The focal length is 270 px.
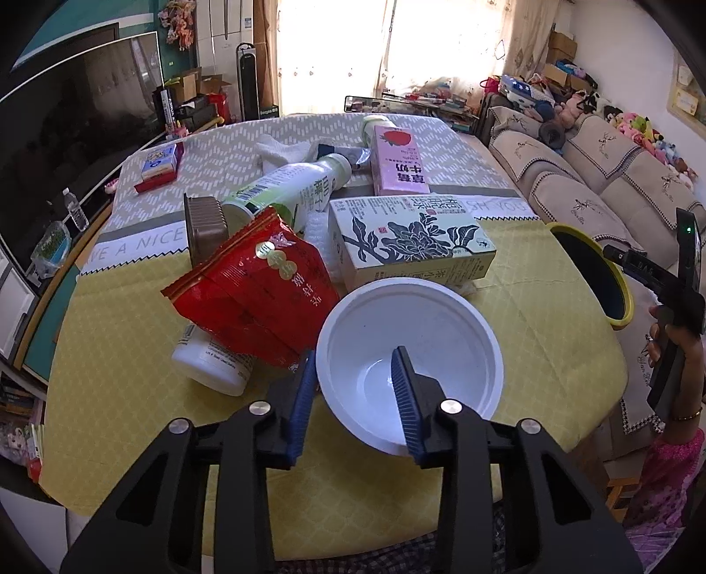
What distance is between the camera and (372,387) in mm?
139

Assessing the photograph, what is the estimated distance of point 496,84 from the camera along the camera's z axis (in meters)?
1.72

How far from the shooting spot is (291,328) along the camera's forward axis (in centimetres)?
13.8

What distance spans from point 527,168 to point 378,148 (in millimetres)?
1604

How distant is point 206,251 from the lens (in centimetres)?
15.9

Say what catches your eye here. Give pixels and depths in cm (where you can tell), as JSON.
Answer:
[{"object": "crumpled red foil snack bag", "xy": [256, 292], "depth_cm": 12.8}, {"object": "pink milk carton", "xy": [396, 161], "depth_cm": 25.6}, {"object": "yellow patterned tablecloth", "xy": [124, 384]}, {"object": "white plastic bottle", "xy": [208, 364], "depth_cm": 12.1}, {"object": "round white plastic bowl", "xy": [434, 329], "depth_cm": 14.9}]

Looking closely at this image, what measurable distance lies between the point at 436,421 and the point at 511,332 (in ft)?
0.53

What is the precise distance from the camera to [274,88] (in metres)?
2.05

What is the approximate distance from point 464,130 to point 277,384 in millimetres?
2719

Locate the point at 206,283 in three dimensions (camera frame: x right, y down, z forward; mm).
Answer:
(-70, -4, 120)

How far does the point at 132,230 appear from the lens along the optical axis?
243 mm

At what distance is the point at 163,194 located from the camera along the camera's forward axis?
0.28 meters

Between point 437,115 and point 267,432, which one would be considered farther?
point 437,115

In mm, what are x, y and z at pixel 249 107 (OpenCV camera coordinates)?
(-893, -1610, 1863)

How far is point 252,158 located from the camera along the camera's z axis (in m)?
0.34

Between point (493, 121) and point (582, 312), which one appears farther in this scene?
point (493, 121)

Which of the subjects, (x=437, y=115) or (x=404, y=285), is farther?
(x=437, y=115)

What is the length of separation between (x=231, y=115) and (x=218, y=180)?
2.29 meters
